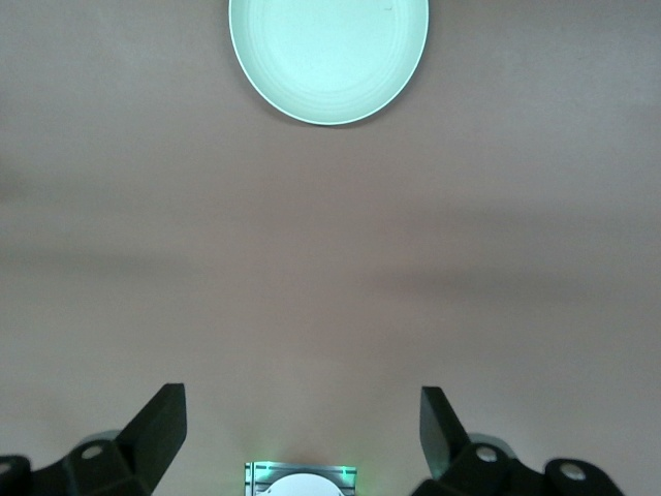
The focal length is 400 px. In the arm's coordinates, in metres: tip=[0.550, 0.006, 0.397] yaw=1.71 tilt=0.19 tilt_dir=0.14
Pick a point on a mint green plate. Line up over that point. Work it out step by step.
Mint green plate: pixel (328, 61)
Going straight down, the gripper lands at: (321, 206)
Error right in the image ≈ 0.013 m
Error up in the image ≈ 0.179 m
Image right, in the arm's axes = (cos(yaw), sin(yaw)) = (cos(1.71), sin(1.71)) = (-0.139, 0.990)
Image up, in the arm's axes = (-sin(yaw), cos(yaw)) = (-0.990, -0.139)
Move = error right × image right + error up × image up = 0.013 × (-0.139, 0.990) + 0.179 × (-0.990, -0.139) = (-0.179, -0.012) m
Target = tip + move = (0.550, 0.006) + (-0.179, -0.012) = (0.371, -0.006) m
Length of the move = √((-0.179)² + (-0.012)²) = 0.179 m
Lined up already (within 0.02 m)? 0.179 ≥ 0.02, so no
